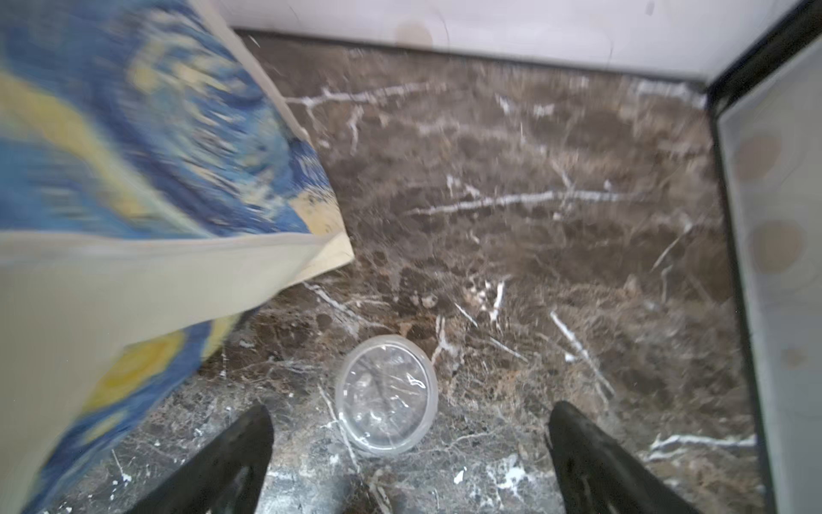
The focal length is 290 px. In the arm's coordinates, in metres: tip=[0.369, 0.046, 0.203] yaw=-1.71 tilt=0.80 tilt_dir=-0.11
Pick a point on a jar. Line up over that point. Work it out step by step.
Jar: pixel (386, 396)
Where the gripper would land: (416, 389)
Error right in the image ≈ -0.024 m
Error up in the image ≈ -0.004 m
Image right, in the arm's axes = (cos(yaw), sin(yaw)) = (cos(-1.71), sin(-1.71)) = (-0.139, -0.990)
Image up, in the arm's axes = (-sin(yaw), cos(yaw)) = (0.990, -0.139)
Move = error right * image right + error up * image up = -0.024 * (-0.139, -0.990) + (-0.004) * (0.990, -0.139) = (-0.001, 0.024) m
Goal = tip + move = (0.369, 0.046) + (-0.001, 0.024) = (0.368, 0.070) m
Length of the move = sqrt((-0.001)^2 + 0.024^2) = 0.024 m
Already lined up (within 0.02 m)? 0.024 >= 0.02, so no
